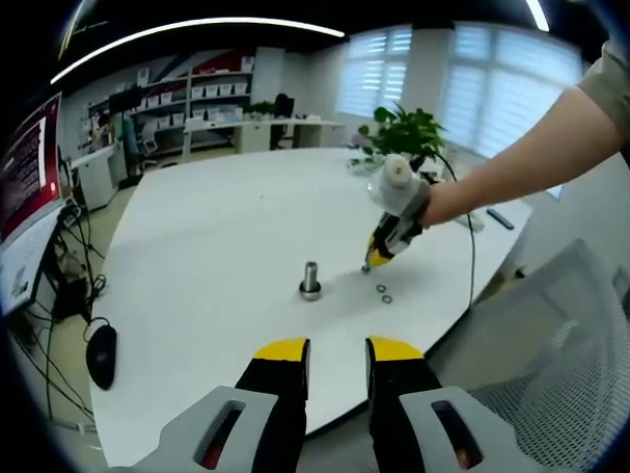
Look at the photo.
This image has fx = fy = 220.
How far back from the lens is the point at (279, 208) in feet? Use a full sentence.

The distance from the camera to the point at (279, 208) comes out to 2.0 ft.

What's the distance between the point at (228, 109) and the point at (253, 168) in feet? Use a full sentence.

The estimated distance from the point at (253, 168) to the point at (228, 109) is 15.7 ft.

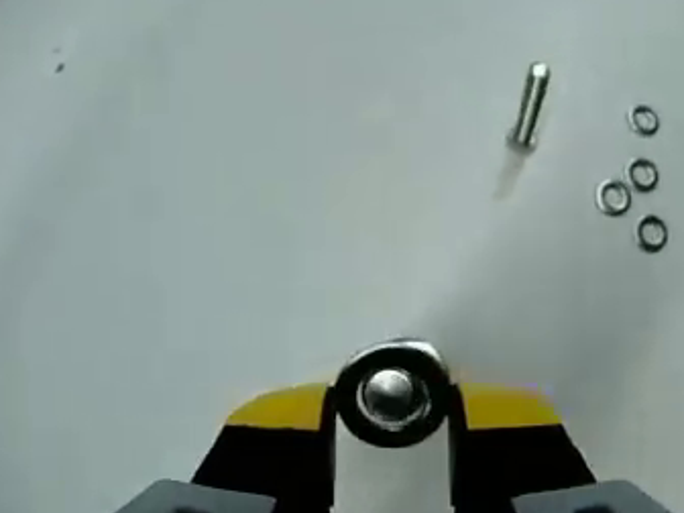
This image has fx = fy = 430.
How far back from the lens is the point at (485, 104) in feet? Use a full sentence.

The distance from the camera to the point at (485, 104) comes out to 0.7 ft.

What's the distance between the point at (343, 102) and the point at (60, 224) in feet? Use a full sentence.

The estimated distance from the point at (60, 224) to the point at (343, 102) is 0.7 ft.

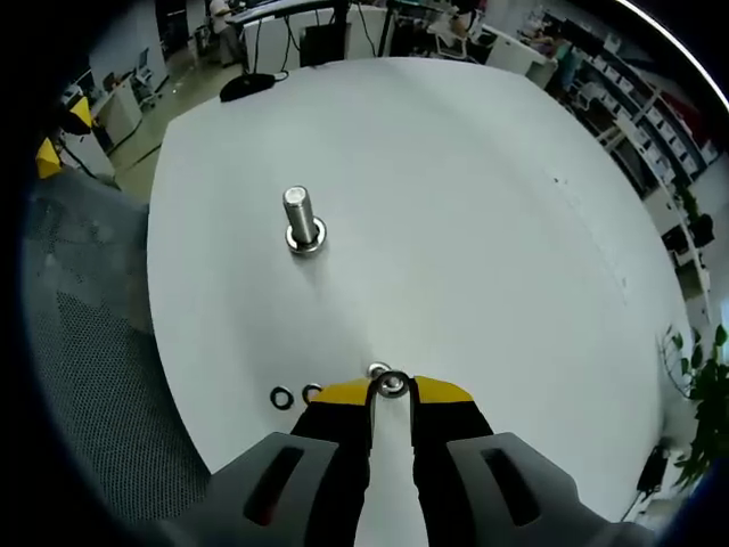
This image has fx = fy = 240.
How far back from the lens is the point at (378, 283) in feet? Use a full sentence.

The distance from the camera to the point at (378, 283) comes out to 0.7 ft.

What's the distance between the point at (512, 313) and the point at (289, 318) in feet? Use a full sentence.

The estimated distance from the point at (289, 318) to the point at (512, 313) is 0.7 ft.

